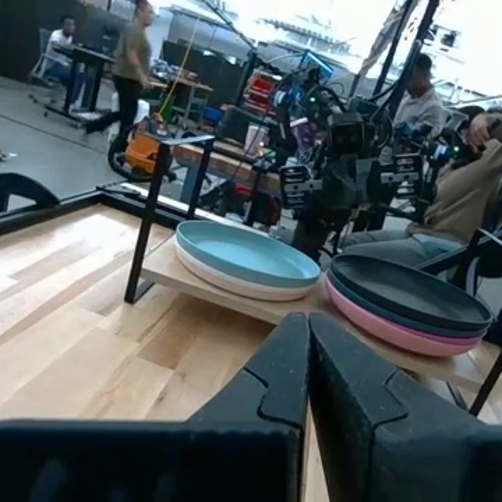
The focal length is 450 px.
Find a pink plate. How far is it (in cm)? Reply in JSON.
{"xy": [417, 342], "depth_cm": 46.3}
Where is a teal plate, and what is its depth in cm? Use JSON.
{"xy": [250, 246], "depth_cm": 63.5}
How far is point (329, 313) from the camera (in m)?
0.526
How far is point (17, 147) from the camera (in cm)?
393.4
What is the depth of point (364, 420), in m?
0.064
